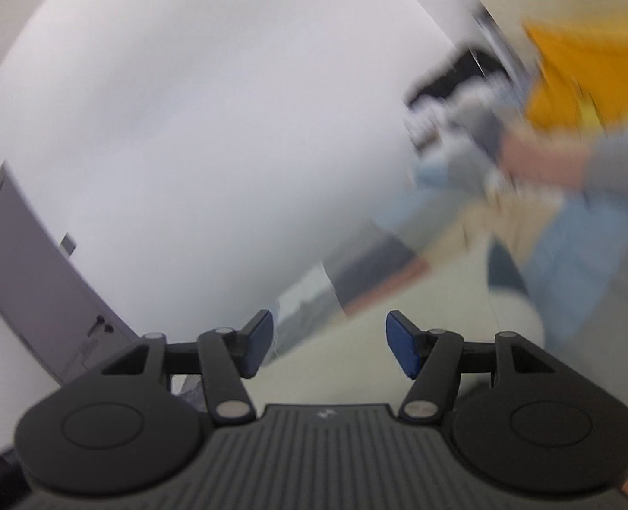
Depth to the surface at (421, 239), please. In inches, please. 24 in
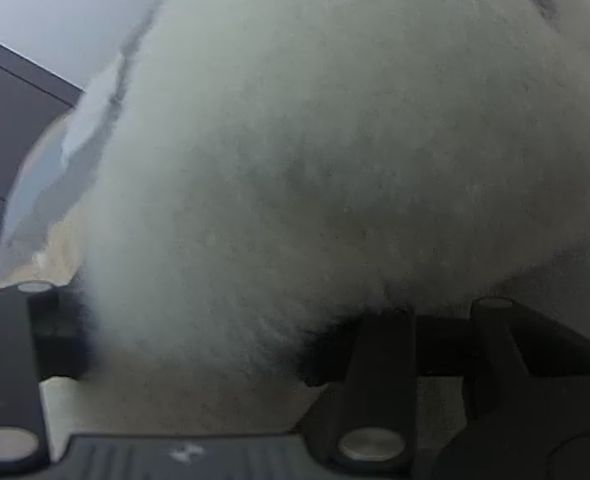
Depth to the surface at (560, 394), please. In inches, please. 3 in
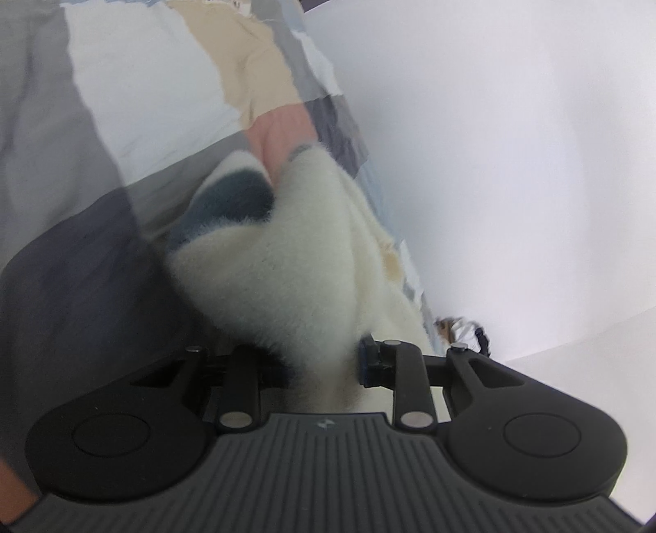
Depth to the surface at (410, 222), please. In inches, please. 54 in
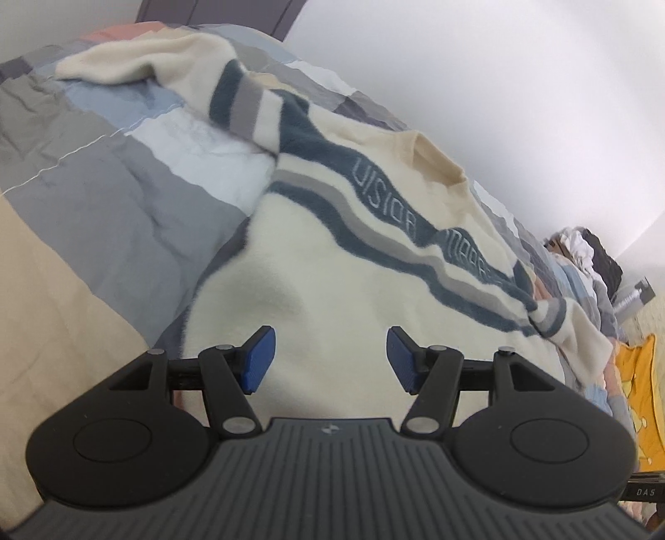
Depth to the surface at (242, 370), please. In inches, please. 4 in
